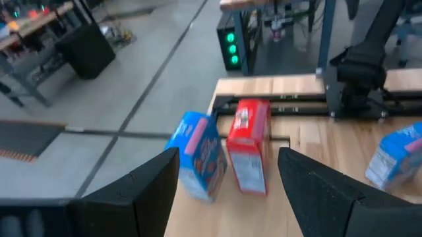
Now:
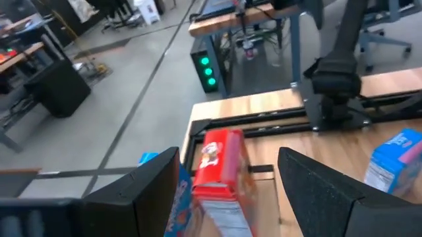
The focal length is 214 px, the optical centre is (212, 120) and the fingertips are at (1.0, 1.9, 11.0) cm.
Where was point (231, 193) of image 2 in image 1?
[257, 148]
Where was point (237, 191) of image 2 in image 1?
[261, 148]
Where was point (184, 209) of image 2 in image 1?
[213, 161]
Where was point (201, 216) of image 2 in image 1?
[223, 171]
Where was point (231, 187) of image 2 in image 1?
[258, 144]
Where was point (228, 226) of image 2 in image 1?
[247, 178]
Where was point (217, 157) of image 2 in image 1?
[247, 120]
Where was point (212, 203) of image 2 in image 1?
[239, 155]
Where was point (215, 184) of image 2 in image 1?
[245, 139]
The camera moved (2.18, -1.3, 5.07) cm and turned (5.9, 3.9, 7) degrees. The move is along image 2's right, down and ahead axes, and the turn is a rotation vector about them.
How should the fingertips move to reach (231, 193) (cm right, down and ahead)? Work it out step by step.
In image 1: (257, 148)
Lens distortion: small
Corrected for the turn = (257, 148) rotated by (-5.9, -3.9, -7) degrees = (247, 165)
Parallax in y = 165 − 193 = -28 px
Pixels from centre = 165 − 120 = 45 px
Depth = (focal length × move down − pixels from centre × move ahead) ÷ parallax = (214 × (-1.3) − 45 × 5.07) ÷ (-28) = (-278.2 − 228.15) ÷ (-28) = -506.35 ÷ (-28) = 18.1 cm
Right of the camera = (x − centre x) × depth ÷ focal length = (231 − 212) × 18.1 ÷ 214 = 1.6 cm
Down from the camera = (y − centre y) × depth ÷ focal length = (193 − 120) × 18.1 ÷ 214 = 6.2 cm
Offset = (right, down, depth) − fingertips = (1.6, 6.2, 18.1) − (1.0, 1.9, 11.0) = (0.6, 4.3, 7.1) cm
Between the fingers? no
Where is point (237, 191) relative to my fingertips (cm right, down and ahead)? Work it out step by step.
In image 1: (261, 148)
Lens distortion: small
Corrected for the turn = (261, 148) rotated by (-5.9, -3.9, -7) degrees = (251, 165)
Parallax in y = 165 − 191 = -26 px
Pixels from centre = 165 − 120 = 45 px
Depth = (focal length × move down − pixels from centre × move ahead) ÷ parallax = (214 × (-1.3) − 45 × 5.07) ÷ (-26) = (-278.2 − 228.15) ÷ (-26) = -506.35 ÷ (-26) = 19.5 cm
Right of the camera = (x − centre x) × depth ÷ focal length = (237 − 212) × 19.5 ÷ 214 = 2.3 cm
Down from the camera = (y − centre y) × depth ÷ focal length = (191 − 120) × 19.5 ÷ 214 = 6.5 cm
Offset = (right, down, depth) − fingertips = (2.3, 6.5, 19.5) − (1.0, 1.9, 11.0) = (1.3, 4.6, 8.5) cm
Between the fingers? no
